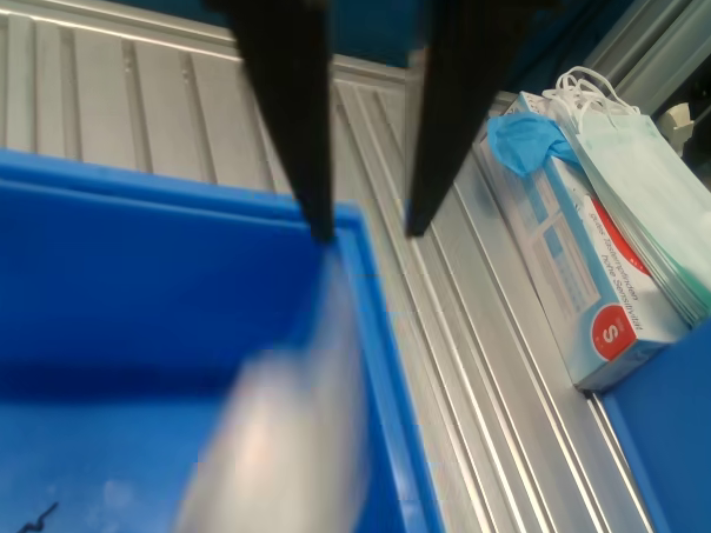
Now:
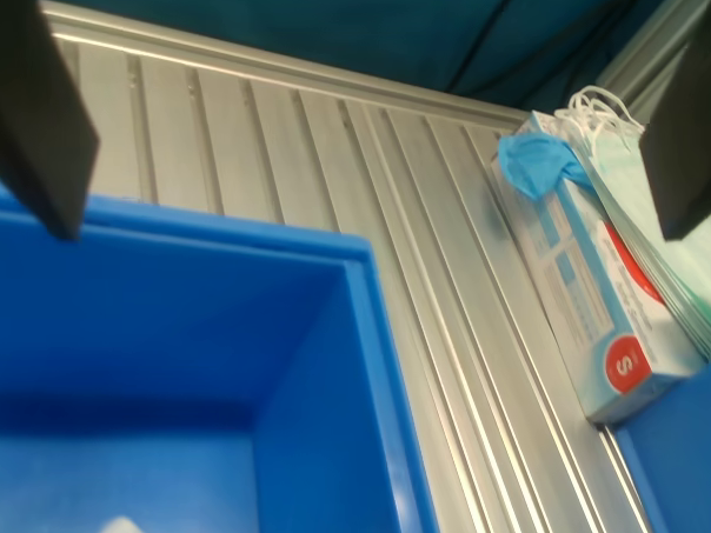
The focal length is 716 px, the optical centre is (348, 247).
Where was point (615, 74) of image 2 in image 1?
[601, 56]
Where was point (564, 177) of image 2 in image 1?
[551, 154]
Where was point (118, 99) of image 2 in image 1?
[113, 83]
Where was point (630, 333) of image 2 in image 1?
[616, 303]
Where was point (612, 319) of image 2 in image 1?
[599, 290]
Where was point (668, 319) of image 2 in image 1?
[652, 288]
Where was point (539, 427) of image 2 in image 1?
[529, 395]
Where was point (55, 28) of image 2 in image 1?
[51, 14]
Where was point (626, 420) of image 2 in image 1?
[613, 387]
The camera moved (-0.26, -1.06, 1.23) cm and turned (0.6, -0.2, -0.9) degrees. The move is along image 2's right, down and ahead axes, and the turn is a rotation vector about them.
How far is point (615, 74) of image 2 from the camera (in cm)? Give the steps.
Same point in image 1: (601, 56)
Lens distortion: small
With the camera's turn undone = (601, 56) rotated by (-0.6, 0.2, 0.9) degrees = (606, 68)
Parallax in x = 606 − 615 = -9 px, too small to triangulate
Estimated depth ≈ 65.6 cm
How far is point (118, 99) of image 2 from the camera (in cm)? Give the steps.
Same point in image 1: (113, 83)
Lens distortion: small
With the camera's turn undone = (113, 83) rotated by (-0.6, 0.2, 0.9) degrees = (119, 87)
Parallax in y = 87 − 99 = -12 px
Pixels from centre = 87 − 247 = -160 px
Depth = (focal length × move down − pixels from centre × move ahead) ÷ parallax = (716 × (-1.06) − (-160) × 1.23) ÷ (-12) = (-758.96 − (-196.8)) ÷ (-12) = -562.16 ÷ (-12) = 46.8 cm
